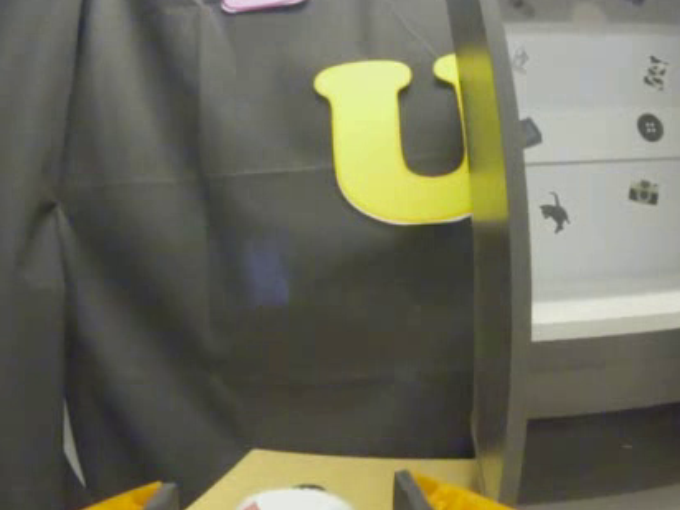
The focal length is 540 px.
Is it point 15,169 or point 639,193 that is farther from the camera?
point 15,169

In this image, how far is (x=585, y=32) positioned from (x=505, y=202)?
46.5cm

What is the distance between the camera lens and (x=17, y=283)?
801 millimetres

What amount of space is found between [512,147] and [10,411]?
885mm

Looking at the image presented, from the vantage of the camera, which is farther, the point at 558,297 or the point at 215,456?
the point at 215,456

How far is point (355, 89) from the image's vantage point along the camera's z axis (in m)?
0.888

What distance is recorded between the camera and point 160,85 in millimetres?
948

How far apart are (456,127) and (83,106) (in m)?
0.731

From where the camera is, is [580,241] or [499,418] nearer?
[499,418]

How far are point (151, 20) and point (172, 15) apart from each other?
2.09 inches

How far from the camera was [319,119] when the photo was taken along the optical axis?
898mm

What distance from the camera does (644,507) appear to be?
0.385 meters

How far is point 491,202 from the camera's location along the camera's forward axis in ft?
1.577

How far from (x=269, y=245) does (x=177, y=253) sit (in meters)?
0.173

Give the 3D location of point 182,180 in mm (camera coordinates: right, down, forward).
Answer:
(-287, -153, 921)

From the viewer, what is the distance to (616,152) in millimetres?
637

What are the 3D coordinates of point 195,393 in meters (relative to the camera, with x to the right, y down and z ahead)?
(-0.265, 0.301, 0.935)

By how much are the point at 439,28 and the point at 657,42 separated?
1.349ft

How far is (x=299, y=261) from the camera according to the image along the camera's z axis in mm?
895

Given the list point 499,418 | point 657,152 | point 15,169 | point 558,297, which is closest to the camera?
point 499,418

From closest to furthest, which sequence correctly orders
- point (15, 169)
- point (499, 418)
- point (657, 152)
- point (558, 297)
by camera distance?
point (499, 418) < point (558, 297) < point (657, 152) < point (15, 169)

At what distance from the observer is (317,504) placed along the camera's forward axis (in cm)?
52.0

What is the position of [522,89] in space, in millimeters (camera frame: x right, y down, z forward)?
(256, -251, 663)
